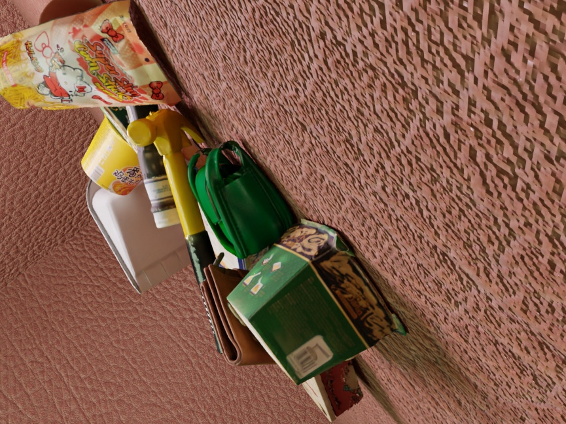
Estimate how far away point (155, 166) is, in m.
0.723
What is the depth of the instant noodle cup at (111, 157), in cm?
112.0
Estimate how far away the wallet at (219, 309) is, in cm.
64.3
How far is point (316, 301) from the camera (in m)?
0.490
